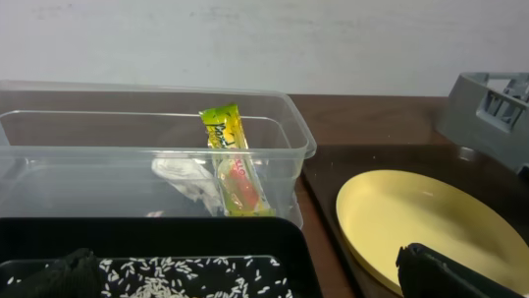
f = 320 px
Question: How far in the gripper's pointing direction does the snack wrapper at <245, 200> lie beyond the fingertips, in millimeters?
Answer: 170 millimetres.

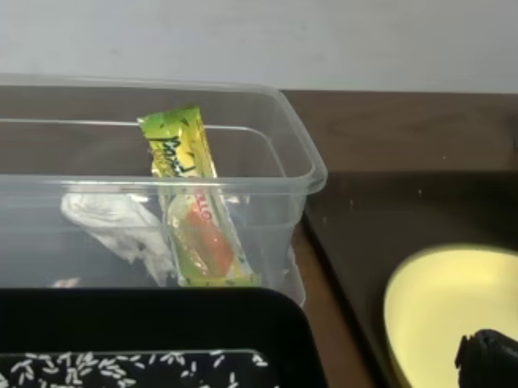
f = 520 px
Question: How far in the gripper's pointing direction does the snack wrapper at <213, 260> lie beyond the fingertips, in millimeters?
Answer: 171 millimetres.

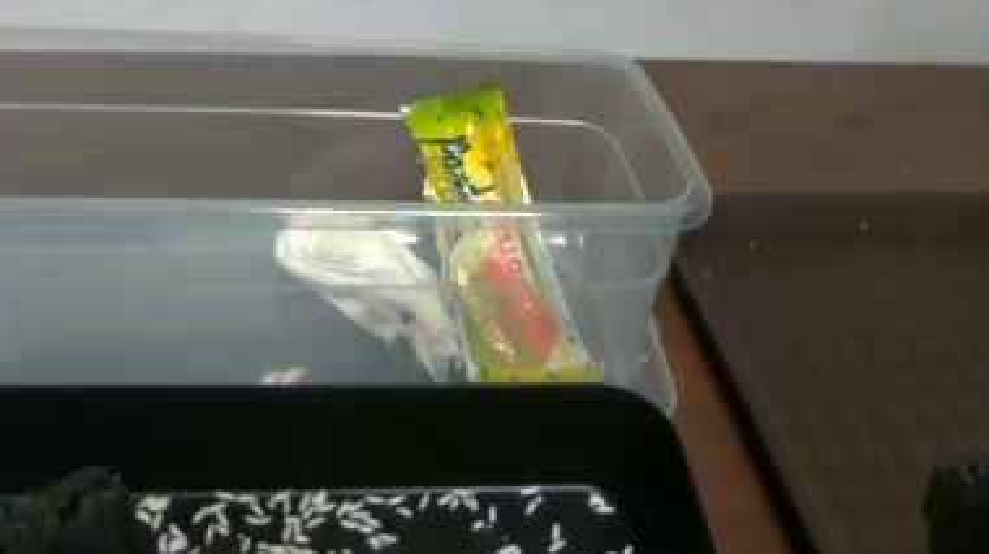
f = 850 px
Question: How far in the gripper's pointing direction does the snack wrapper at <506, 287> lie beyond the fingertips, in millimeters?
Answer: 166 millimetres.

